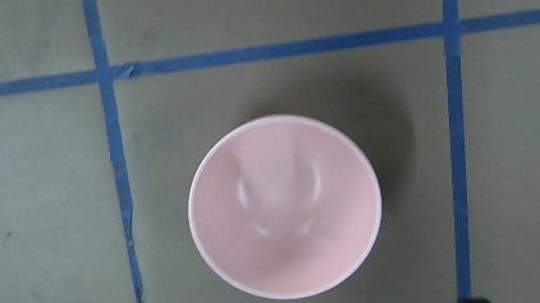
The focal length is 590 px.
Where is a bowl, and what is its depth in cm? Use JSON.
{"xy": [284, 192], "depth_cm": 41.2}
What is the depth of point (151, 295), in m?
0.442
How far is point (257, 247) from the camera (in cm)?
40.6
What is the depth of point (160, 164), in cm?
41.8
